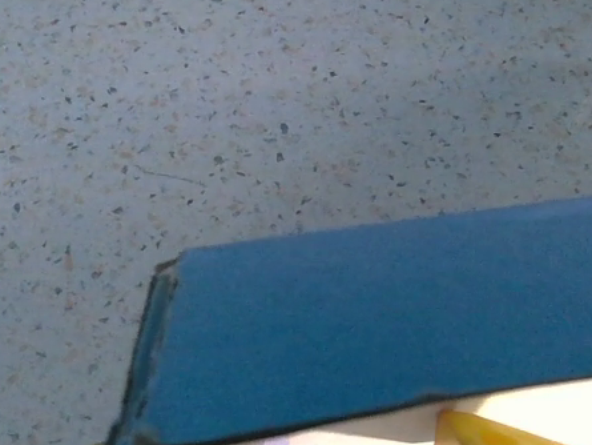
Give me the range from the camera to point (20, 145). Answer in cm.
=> approx. 19.8 cm
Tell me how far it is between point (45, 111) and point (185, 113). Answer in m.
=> approx. 0.053 m
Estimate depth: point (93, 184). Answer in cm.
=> approx. 19.1 cm
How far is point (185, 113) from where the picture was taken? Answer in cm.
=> approx. 19.9 cm
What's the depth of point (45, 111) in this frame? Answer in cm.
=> approx. 20.3 cm
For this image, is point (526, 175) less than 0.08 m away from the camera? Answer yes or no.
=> no
